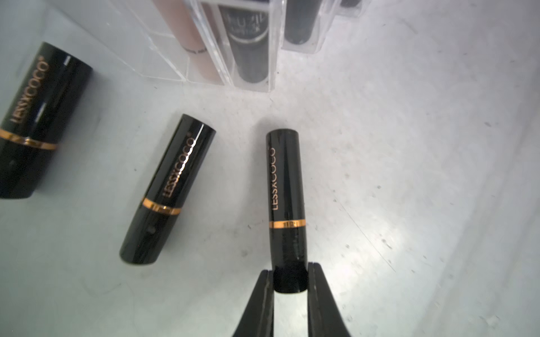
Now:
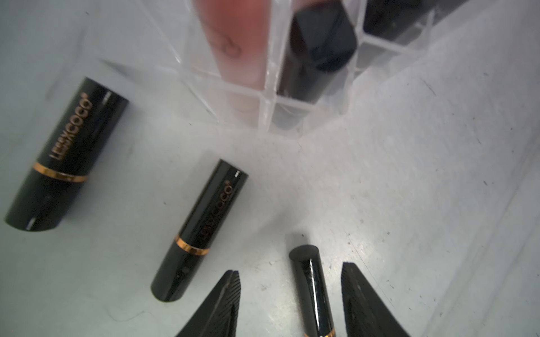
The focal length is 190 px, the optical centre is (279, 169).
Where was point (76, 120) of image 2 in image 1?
[34, 82]
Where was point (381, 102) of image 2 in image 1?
[356, 46]
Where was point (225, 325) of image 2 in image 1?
on the gripper
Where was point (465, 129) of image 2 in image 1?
[456, 66]
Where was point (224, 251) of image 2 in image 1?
[200, 216]
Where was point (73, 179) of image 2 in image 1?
[40, 145]
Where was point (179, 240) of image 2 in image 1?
[145, 200]
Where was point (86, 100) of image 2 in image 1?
[43, 62]
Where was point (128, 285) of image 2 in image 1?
[104, 256]
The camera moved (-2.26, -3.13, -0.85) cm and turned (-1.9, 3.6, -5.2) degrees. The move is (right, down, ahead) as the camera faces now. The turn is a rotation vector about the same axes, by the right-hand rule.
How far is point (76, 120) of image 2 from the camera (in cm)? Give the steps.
Same point in image 1: (34, 82)
Lens distortion: small
With the camera's turn undone = (34, 82) rotated by (1.9, -3.6, 5.2) degrees = (5, 41)
Parallax in y = 41 - 120 = -79 px
Pixels from centre = 41 - 169 = -128 px
Depth = (focal length × move down - pixels from centre × move ahead) / parallax = (190 × (-3.13) - (-128) × (-0.85)) / (-79) = (-594.7 - 108.8) / (-79) = -703.5 / (-79) = 8.9 cm
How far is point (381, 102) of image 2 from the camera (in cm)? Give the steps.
Same point in image 1: (356, 46)
Lens distortion: small, but non-square pixels can throw off triangulation
Estimated depth ≈ 13.4 cm
